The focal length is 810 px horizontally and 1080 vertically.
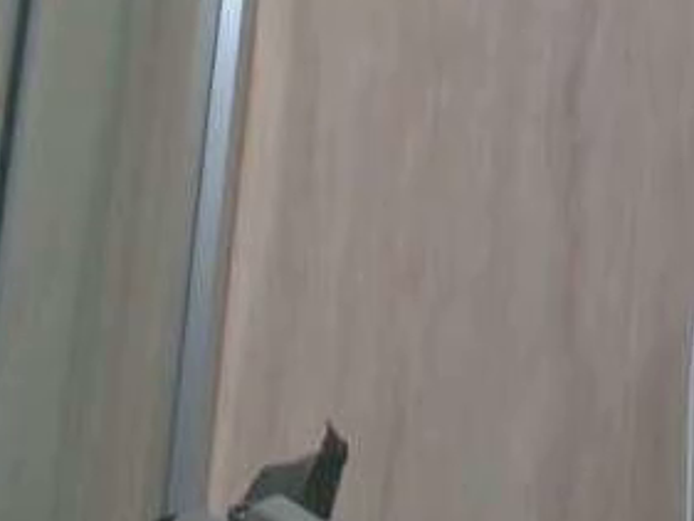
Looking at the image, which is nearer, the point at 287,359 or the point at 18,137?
the point at 18,137

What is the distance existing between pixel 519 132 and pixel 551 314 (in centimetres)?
14.5

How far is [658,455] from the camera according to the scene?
773 mm

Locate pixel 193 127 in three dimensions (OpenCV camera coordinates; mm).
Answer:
(-139, -96, 807)

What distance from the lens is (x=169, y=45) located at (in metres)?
0.81

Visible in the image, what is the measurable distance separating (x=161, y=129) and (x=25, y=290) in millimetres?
290

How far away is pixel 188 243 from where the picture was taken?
802 millimetres

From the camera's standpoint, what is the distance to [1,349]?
0.50m

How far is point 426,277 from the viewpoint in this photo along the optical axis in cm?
81.0

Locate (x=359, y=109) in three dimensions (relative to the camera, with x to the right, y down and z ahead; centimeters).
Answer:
(1.7, -11.5, 82.8)

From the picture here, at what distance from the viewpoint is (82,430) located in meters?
0.68

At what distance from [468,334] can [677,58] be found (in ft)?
1.03

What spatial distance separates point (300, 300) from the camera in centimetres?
82.5

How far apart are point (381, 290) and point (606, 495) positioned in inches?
10.78

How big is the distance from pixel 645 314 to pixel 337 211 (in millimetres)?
325

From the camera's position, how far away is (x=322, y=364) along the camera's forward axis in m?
0.82

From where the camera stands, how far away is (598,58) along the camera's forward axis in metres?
0.80

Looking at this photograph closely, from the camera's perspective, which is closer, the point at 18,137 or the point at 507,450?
the point at 18,137

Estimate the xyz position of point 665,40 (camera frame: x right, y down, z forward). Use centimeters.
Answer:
(33.7, -17.4, 79.6)

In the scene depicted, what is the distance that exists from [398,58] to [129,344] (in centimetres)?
32.6
